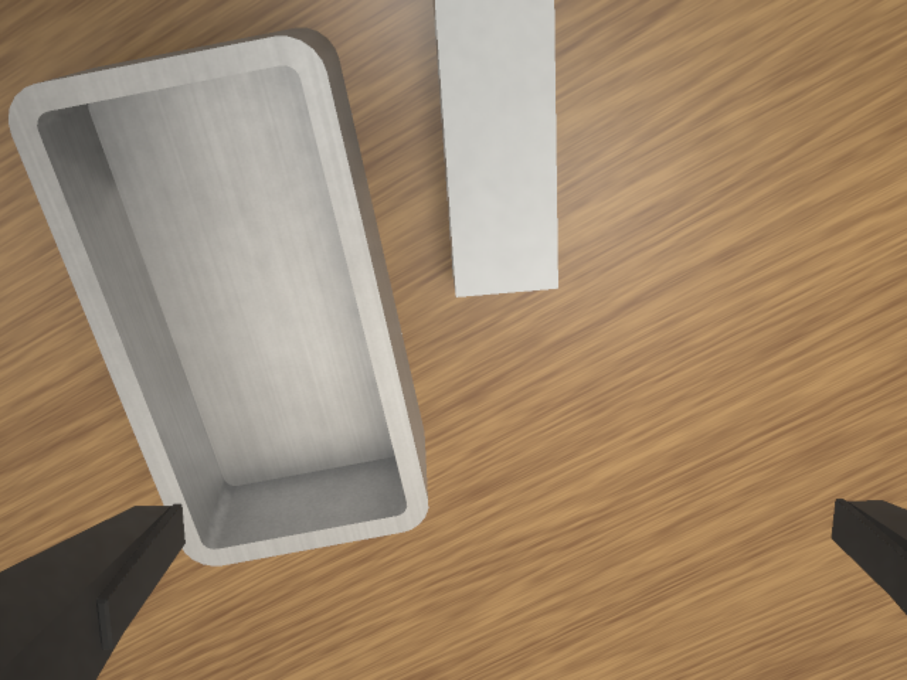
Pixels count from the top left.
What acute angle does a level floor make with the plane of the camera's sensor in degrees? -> 25 deg
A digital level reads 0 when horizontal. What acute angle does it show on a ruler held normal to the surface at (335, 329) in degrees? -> 90 deg
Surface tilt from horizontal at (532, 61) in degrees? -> 0 deg
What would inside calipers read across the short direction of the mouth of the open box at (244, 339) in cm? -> 5.9 cm
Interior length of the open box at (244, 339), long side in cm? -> 12.2 cm
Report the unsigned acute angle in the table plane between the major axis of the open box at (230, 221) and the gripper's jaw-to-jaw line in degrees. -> 80 deg
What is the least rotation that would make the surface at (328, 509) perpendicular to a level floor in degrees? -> 0 deg
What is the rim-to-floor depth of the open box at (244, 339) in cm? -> 3.1 cm
